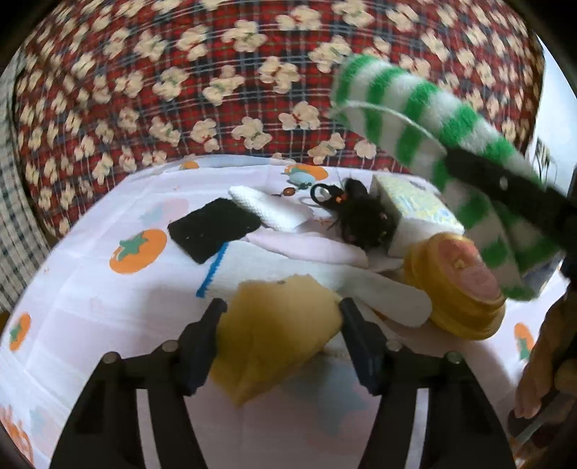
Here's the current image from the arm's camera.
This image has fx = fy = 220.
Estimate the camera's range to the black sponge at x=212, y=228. I'd estimate 23.3 centimetres.
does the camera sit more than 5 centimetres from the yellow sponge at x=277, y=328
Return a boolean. True
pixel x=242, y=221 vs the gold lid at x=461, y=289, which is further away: My answer is pixel x=242, y=221.
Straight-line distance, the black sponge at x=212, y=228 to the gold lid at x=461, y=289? I'd say 24.3 centimetres.
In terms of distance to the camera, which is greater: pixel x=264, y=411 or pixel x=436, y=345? It's pixel x=436, y=345.
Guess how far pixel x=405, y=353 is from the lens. Roughly 6.8 centimetres from the viewpoint.
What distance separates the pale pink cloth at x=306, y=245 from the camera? 18.8 centimetres.
